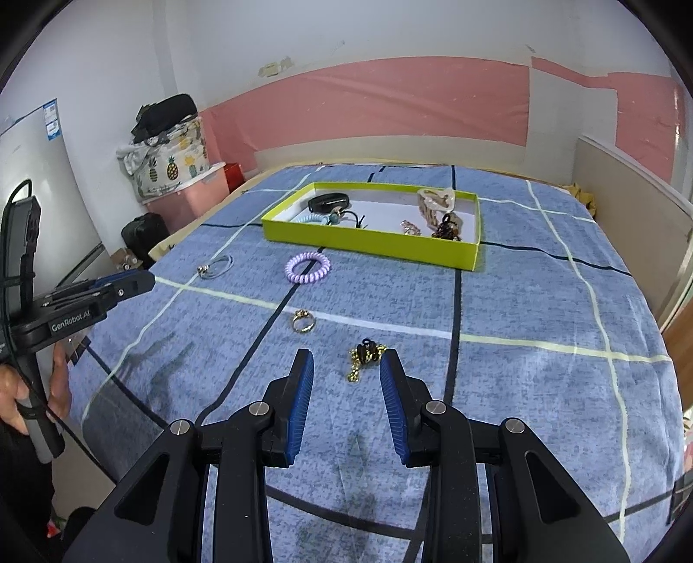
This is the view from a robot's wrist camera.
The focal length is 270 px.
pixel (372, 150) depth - 1387 mm
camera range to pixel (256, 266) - 319 mm
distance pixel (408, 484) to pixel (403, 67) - 1554 mm
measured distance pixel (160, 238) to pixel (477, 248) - 1627 mm
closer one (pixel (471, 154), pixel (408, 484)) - pixel (408, 484)
